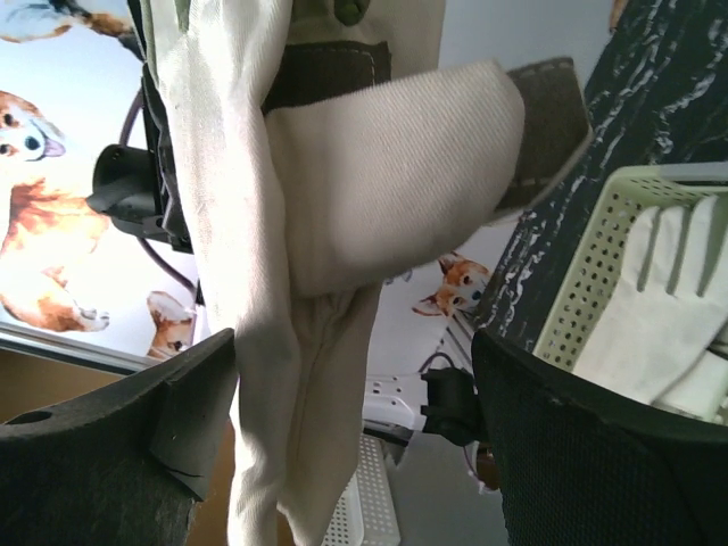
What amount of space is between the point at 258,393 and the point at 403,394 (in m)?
0.454

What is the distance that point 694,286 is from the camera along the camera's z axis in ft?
1.304

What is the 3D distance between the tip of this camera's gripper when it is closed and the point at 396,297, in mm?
744

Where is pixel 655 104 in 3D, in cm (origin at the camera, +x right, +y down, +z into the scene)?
(37.8, -22.6, 57.4)

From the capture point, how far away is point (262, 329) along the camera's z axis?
0.129 meters

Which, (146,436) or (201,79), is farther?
(201,79)

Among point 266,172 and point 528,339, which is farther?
point 528,339

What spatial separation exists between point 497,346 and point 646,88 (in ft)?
2.134

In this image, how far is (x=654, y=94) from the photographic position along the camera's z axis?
0.581m

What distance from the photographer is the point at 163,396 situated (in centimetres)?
8.8

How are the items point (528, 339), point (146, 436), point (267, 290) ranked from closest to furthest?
point (146, 436)
point (267, 290)
point (528, 339)

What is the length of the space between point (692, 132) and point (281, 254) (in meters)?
0.574

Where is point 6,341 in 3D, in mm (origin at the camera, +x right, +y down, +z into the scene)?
(-631, 112, 776)

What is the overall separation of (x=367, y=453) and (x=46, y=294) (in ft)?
2.255

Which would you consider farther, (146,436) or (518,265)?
(518,265)

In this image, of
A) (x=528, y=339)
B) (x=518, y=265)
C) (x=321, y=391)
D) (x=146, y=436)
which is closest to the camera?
(x=146, y=436)

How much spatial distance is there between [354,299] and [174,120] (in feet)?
0.272

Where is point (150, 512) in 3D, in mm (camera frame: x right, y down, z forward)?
(-40, 44, 83)

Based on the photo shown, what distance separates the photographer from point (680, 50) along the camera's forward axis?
22.15 inches

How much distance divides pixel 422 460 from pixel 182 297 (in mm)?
547

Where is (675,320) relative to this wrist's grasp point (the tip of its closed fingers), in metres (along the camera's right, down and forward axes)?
(0.290, 0.020, 0.260)

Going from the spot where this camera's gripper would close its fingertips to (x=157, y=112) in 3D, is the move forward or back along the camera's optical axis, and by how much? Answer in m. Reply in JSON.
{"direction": "forward", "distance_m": 0.071}

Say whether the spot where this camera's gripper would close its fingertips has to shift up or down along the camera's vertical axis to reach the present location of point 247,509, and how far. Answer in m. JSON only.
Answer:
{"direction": "down", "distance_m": 0.053}

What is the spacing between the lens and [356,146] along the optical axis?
120 millimetres

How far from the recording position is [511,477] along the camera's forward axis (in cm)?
10.9

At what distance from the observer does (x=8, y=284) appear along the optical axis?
76.6 cm

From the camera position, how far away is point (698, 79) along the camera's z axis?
521 mm
